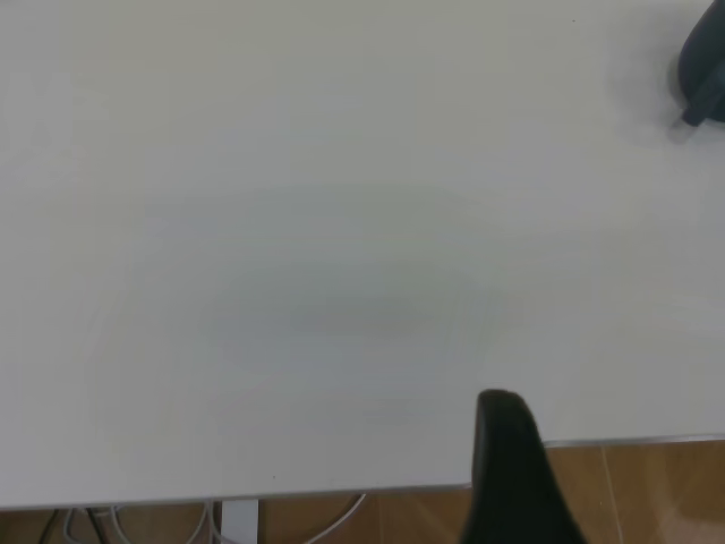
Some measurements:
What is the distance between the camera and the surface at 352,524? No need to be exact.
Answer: Roughly 117cm.
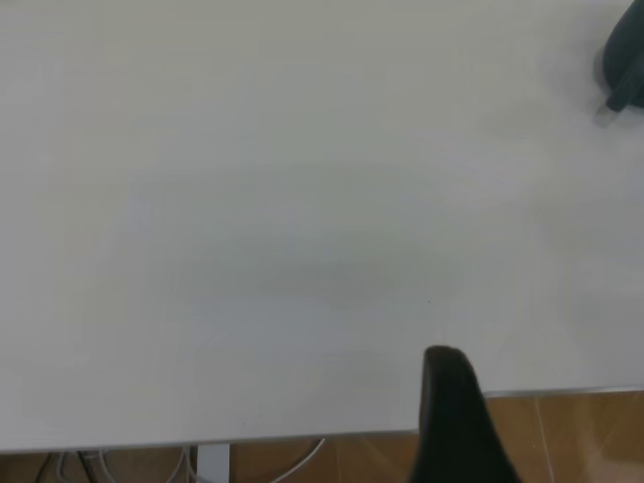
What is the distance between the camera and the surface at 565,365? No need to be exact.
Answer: Roughly 46cm.
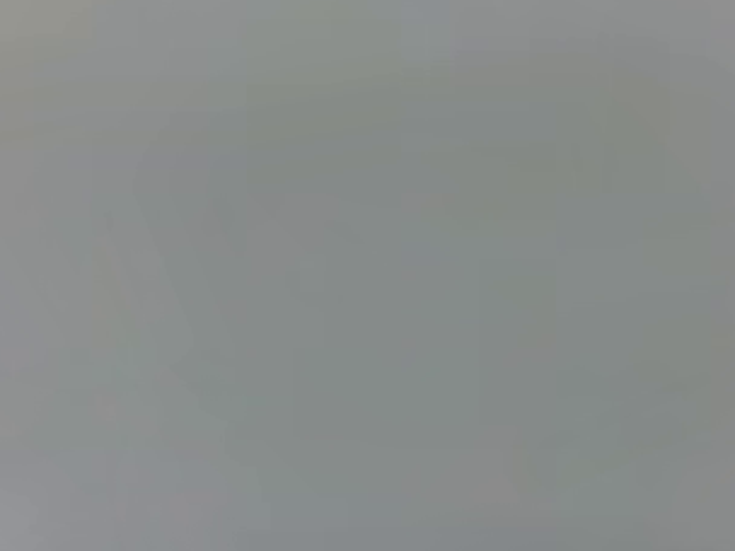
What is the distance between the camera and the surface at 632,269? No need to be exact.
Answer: Roughly 49cm.
